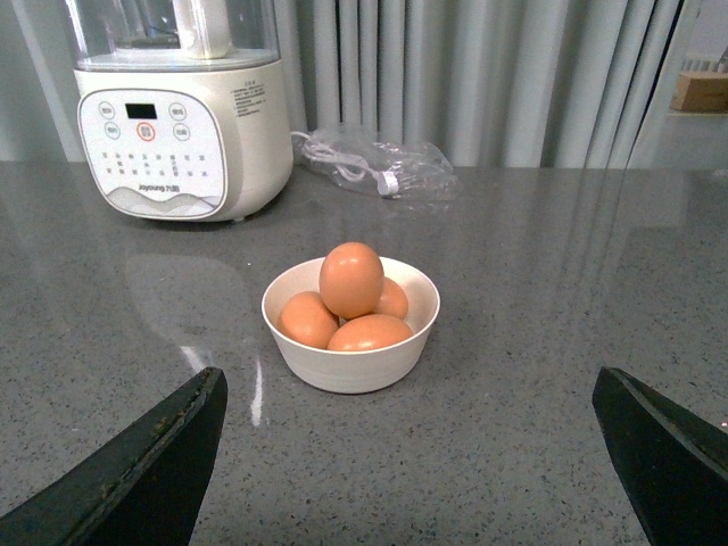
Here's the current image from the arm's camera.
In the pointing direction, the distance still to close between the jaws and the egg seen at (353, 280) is 16.8 centimetres.
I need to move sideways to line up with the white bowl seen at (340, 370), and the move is 2.3 centimetres left.
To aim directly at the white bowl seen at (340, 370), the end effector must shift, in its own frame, down.
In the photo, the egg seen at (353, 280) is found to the left of the gripper.
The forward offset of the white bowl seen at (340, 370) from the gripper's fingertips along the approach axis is 13.1 centimetres.
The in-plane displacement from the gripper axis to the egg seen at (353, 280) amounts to 1.6 centimetres left and 7.3 centimetres down.
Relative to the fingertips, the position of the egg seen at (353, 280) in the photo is higher.
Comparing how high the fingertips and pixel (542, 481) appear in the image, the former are higher.
